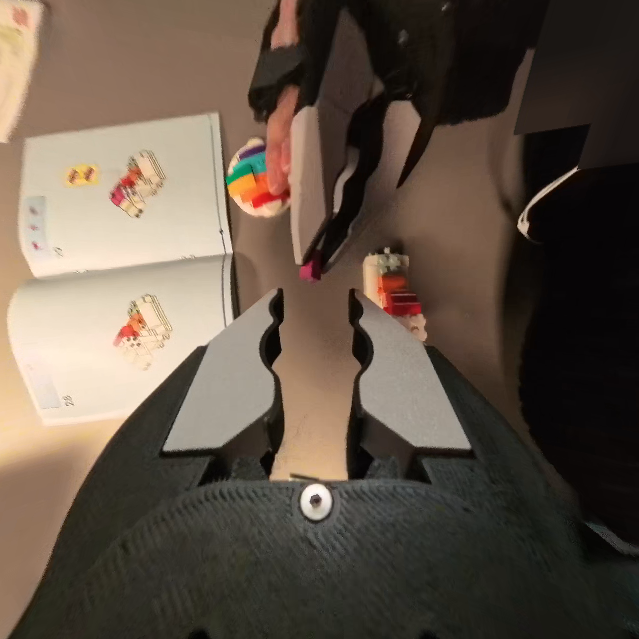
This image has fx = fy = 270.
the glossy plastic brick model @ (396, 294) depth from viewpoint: 16.8 centimeters
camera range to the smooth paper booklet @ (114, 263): 22.5 centimeters
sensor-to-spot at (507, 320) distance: 21.5 centimeters
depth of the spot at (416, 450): 6.3 centimeters
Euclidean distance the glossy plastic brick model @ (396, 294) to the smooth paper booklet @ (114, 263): 22.9 centimeters
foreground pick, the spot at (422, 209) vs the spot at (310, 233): The spot at (310, 233)
